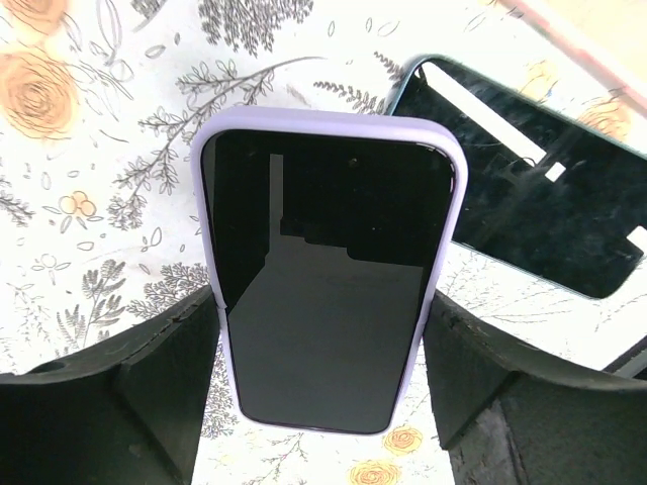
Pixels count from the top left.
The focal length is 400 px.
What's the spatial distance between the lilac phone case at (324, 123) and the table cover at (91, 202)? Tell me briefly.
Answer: Around 152 millimetres, point to point.
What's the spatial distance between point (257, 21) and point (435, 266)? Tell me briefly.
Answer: Around 123 millimetres, point to point.
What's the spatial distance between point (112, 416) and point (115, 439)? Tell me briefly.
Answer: Around 5 millimetres, point to point.
